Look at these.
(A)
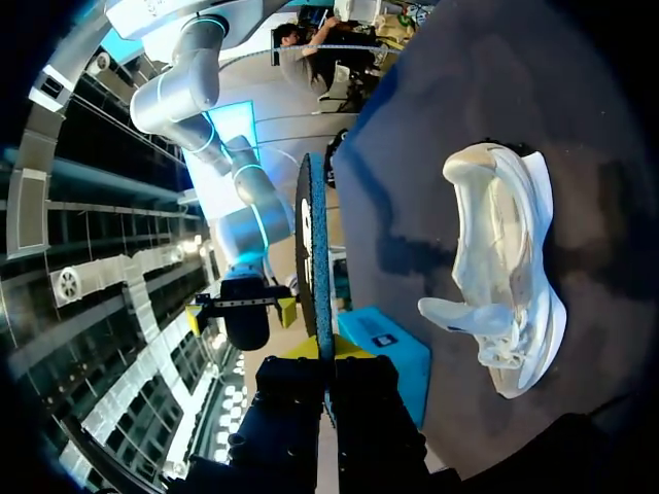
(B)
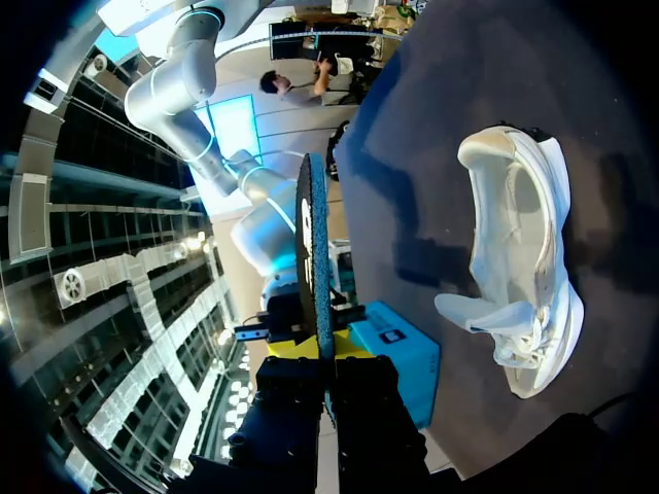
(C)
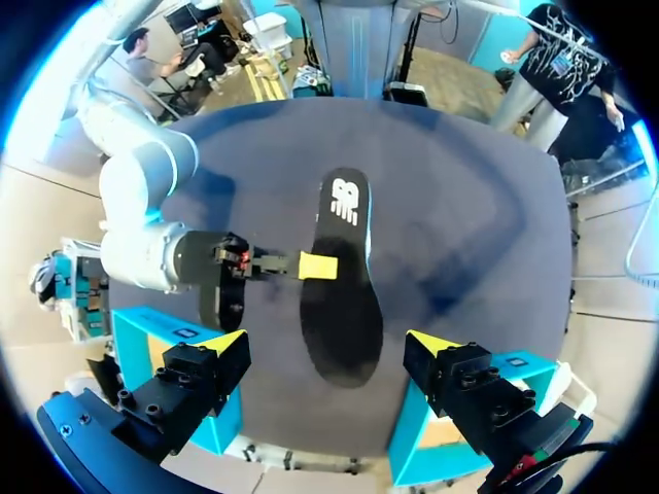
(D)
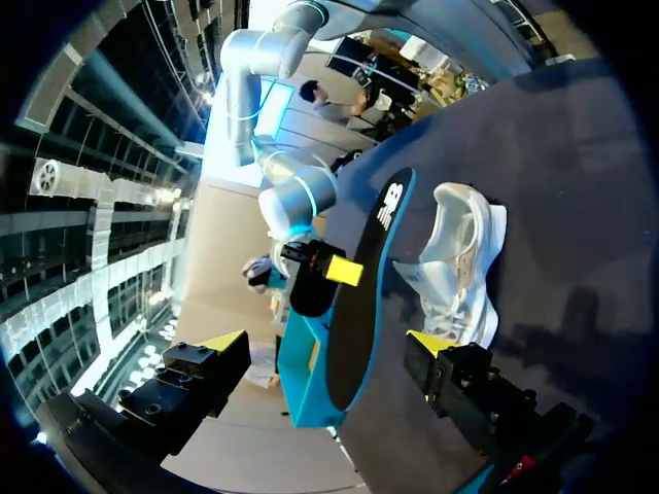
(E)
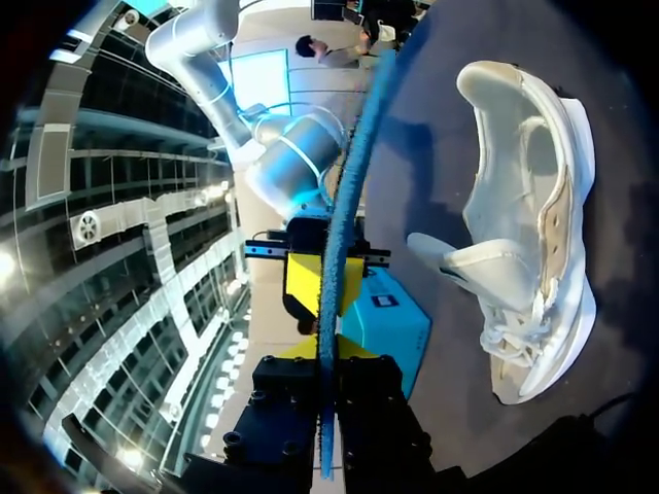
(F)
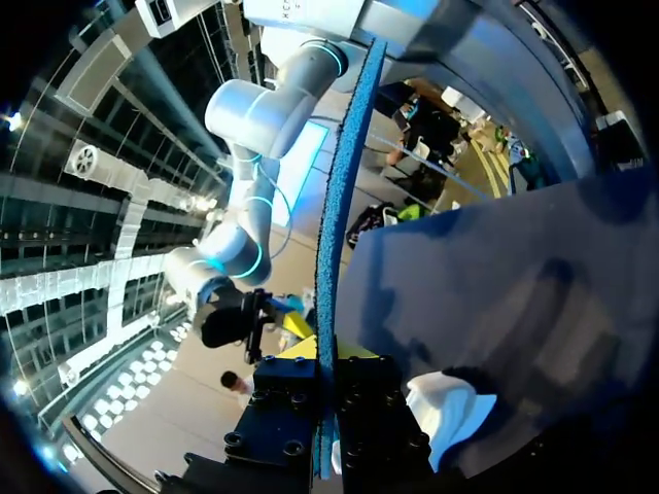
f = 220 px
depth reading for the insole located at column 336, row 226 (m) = 0.07
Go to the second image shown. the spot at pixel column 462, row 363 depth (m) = 0.31
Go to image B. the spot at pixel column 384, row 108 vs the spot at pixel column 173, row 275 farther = spot at pixel column 173, row 275
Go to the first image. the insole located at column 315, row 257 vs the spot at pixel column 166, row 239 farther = spot at pixel column 166, row 239
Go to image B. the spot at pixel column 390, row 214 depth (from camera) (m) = 0.55
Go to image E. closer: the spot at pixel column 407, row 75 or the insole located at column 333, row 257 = insole located at column 333, row 257
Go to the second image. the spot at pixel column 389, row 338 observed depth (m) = 0.48
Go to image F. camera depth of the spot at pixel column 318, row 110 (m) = 2.11
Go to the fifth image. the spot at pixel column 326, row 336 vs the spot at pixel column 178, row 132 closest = spot at pixel column 326, row 336
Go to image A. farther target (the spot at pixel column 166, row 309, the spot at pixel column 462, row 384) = spot at pixel column 166, row 309
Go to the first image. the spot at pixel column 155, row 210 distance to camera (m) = 4.44
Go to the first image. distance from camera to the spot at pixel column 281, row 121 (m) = 1.90
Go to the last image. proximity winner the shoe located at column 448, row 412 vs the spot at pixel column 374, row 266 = shoe located at column 448, row 412
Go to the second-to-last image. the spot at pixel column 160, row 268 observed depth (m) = 3.97
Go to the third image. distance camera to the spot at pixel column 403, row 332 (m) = 0.42
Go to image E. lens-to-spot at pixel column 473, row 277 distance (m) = 0.08
